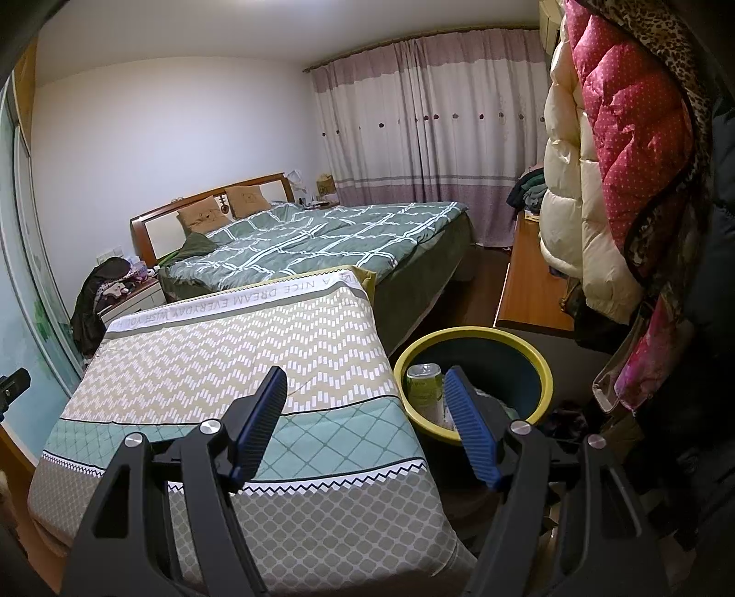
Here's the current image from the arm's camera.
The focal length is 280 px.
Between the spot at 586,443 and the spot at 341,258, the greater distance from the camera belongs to the spot at 341,258.
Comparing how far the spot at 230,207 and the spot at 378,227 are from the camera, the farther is the spot at 230,207.
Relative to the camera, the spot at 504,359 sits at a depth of 43 cm.
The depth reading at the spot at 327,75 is 281 cm.
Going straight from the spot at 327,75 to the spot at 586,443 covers 411 cm.
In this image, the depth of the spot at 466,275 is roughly 235 cm.
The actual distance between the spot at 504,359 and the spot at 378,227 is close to 142 cm.
